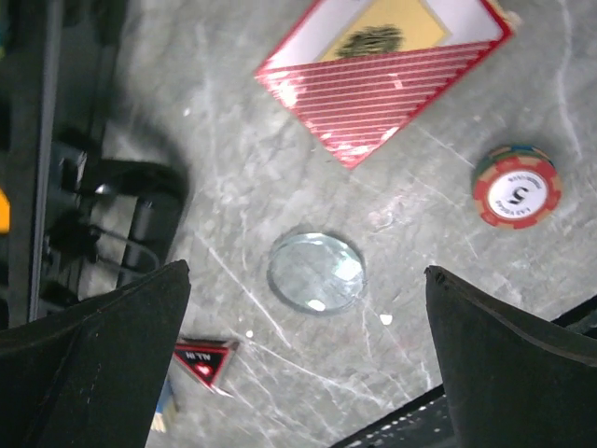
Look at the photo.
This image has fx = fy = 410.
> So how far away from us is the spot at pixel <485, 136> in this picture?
It's about 0.196 m away.
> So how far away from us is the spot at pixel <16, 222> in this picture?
It's about 0.224 m away.
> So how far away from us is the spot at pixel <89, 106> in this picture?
It's about 0.209 m away.
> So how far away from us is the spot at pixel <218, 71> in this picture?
It's about 0.209 m away.
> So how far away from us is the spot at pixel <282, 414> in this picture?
It's about 0.365 m away.
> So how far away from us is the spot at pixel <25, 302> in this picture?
It's about 0.262 m away.
